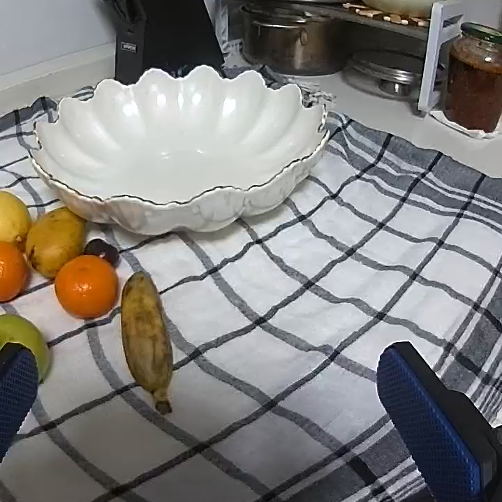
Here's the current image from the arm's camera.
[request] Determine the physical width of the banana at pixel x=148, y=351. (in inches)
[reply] Around 1.1 inches.
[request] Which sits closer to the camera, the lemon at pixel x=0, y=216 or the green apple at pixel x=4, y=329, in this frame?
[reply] The green apple.
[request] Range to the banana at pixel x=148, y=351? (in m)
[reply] Around 0.249 metres.
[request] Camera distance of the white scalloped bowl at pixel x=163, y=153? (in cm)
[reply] Around 47.3 centimetres.
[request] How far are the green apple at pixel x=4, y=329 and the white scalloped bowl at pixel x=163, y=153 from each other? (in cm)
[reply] Around 28.5 centimetres.
